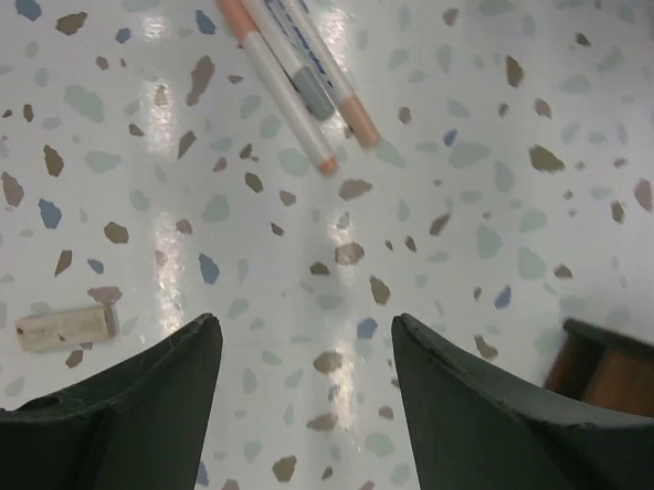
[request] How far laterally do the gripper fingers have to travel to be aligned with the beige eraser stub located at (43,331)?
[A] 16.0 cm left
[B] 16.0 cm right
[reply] A
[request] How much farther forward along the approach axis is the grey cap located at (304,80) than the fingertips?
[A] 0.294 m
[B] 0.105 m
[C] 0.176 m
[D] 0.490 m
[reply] C
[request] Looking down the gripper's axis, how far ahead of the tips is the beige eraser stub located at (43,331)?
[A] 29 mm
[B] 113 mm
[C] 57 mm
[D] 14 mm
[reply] C
